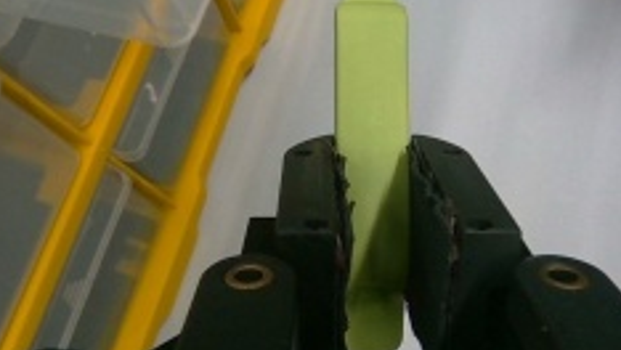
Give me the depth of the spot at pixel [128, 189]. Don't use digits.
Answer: Twenty-seven centimetres.
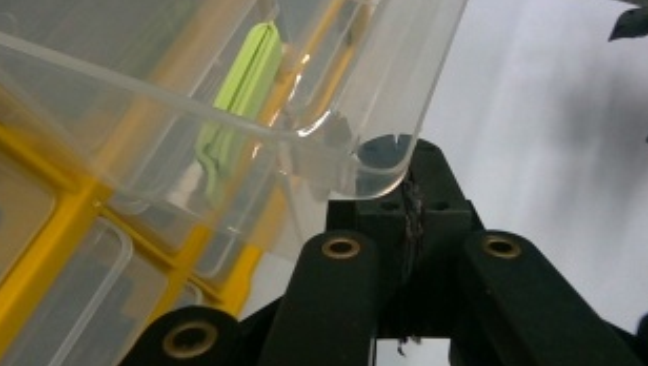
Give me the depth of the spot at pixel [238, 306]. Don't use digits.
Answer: Thirty-three centimetres.
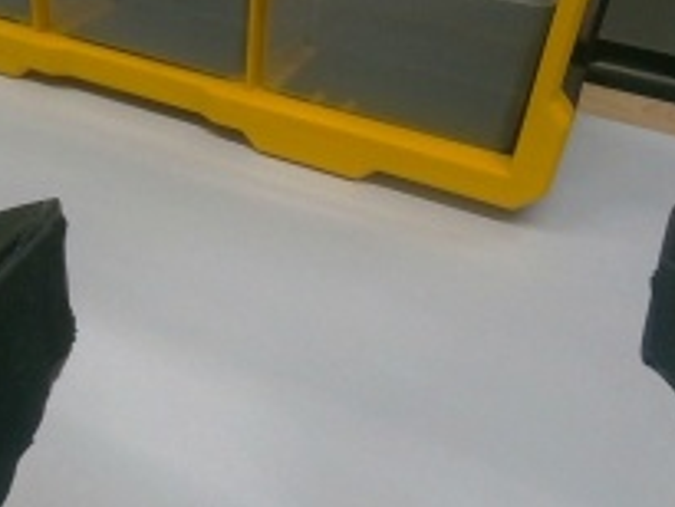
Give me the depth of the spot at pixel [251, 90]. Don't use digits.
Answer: Thirty-two centimetres.
